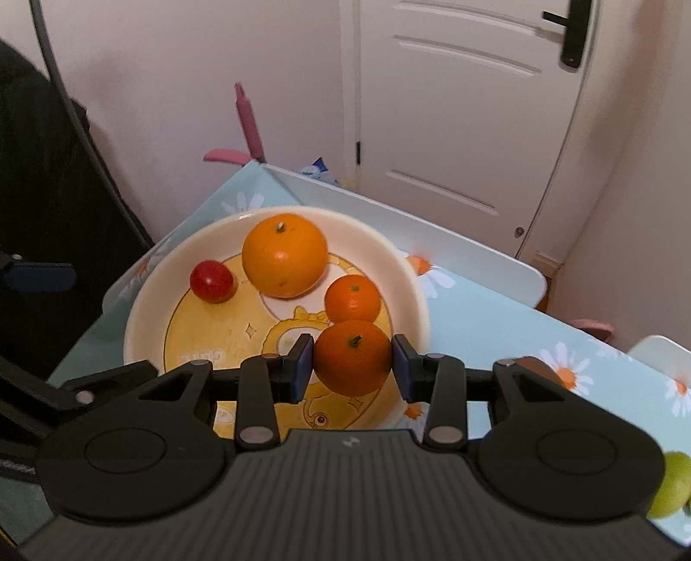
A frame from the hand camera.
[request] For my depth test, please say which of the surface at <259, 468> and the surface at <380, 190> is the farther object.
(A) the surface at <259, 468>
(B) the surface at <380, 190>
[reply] (B) the surface at <380, 190>
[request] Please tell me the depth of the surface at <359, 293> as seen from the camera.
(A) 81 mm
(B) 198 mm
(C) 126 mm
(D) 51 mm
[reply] (B) 198 mm
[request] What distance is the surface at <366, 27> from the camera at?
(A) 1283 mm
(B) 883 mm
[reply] (B) 883 mm
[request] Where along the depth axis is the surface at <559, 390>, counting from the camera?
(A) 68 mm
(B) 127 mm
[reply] (A) 68 mm
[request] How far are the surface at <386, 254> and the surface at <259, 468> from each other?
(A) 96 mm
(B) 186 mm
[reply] (B) 186 mm
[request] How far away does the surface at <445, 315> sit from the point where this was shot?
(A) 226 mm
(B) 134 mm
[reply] (A) 226 mm
